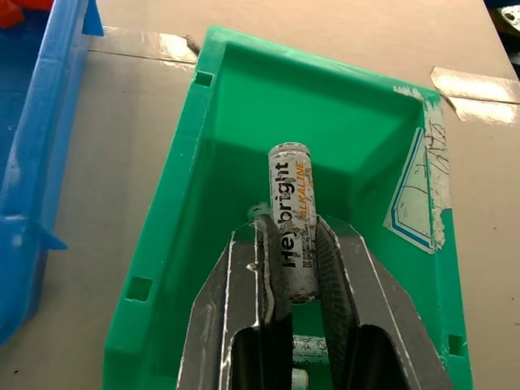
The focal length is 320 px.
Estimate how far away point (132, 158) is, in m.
0.196
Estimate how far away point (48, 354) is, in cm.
14.2
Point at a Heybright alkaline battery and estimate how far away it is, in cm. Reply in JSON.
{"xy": [292, 220], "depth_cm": 9.5}
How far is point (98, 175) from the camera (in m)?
0.186
